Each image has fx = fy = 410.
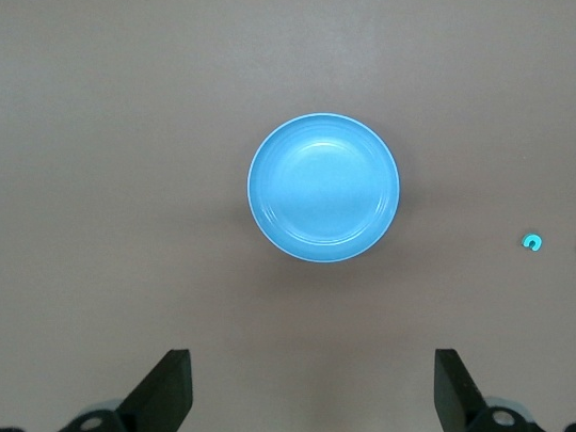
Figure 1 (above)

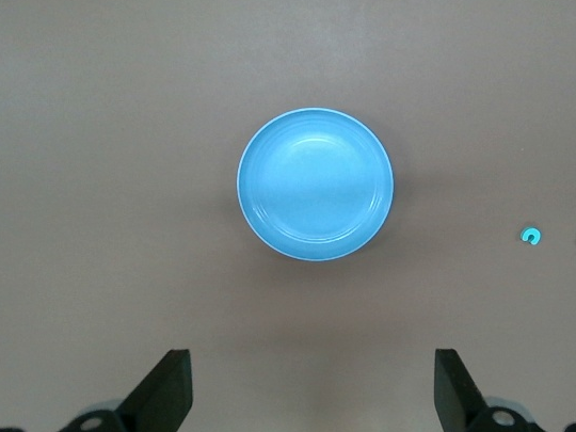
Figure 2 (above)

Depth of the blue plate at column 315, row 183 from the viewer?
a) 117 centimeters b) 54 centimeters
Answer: b) 54 centimeters
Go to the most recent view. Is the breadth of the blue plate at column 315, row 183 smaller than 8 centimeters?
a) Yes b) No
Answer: b) No
